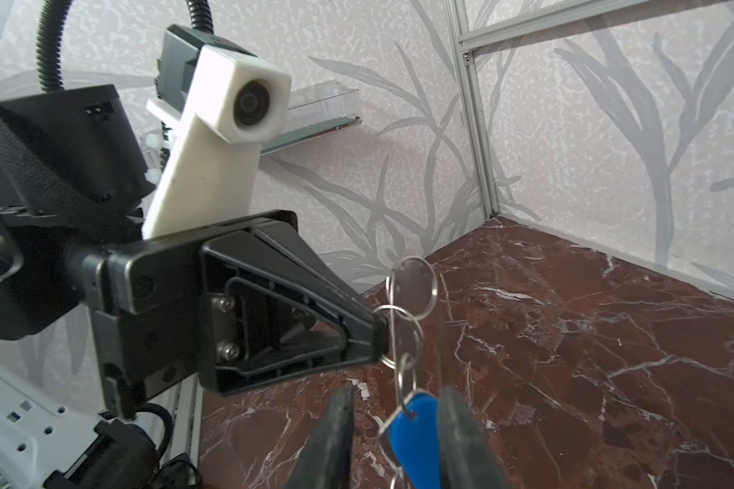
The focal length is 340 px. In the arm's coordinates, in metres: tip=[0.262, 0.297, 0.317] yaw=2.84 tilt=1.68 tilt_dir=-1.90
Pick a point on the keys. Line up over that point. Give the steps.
Keys: at (418, 436)
Where the gripper would land: (409, 468)
Offset right in the image ~ 0.004 m
Offset up in the image ~ 0.007 m
Image right, in the arm's axes = (cos(yaw), sin(yaw)) = (cos(2.84), sin(2.84)) = (-0.955, 0.297)
Image up, in the arm's axes = (-sin(yaw), cos(yaw)) = (-0.297, -0.955)
Move = offset right * image right + offset up * image up = 0.004 * (-0.955, 0.297) + 0.007 * (-0.297, -0.955) = (-0.006, -0.005) m
Goal = tip + move = (0.262, 0.297) + (-0.006, -0.005) = (0.256, 0.292) m
Distance to move = sqrt((-0.006)**2 + (-0.005)**2) = 0.008 m
Already lined up (within 0.02 m)? 0.008 < 0.02, so yes
